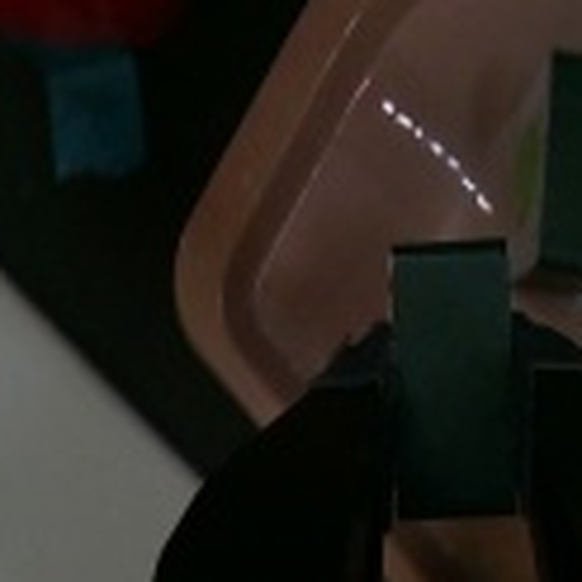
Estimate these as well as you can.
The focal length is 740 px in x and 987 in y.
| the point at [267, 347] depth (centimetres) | 18.7 |
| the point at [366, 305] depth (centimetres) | 18.7 |
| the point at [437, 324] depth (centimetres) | 12.6 |
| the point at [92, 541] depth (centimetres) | 19.1 |
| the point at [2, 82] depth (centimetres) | 20.0 |
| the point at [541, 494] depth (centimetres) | 10.5 |
